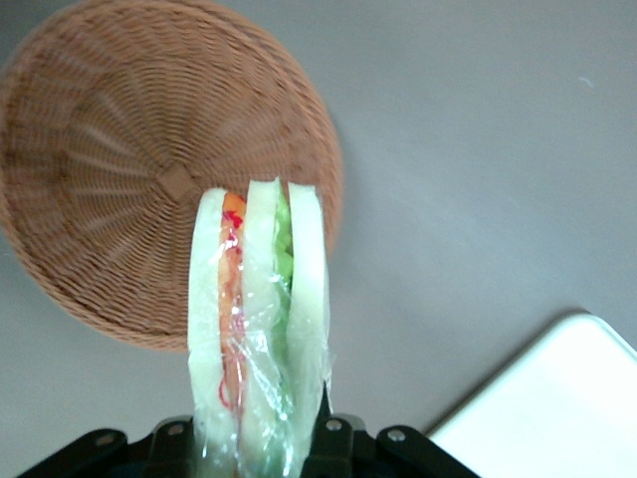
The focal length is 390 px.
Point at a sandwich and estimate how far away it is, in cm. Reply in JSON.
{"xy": [262, 328], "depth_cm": 13.0}
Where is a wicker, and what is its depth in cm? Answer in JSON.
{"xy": [119, 179], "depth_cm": 35.2}
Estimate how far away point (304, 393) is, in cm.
12.5
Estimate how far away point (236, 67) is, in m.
0.320
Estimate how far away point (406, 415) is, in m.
0.425
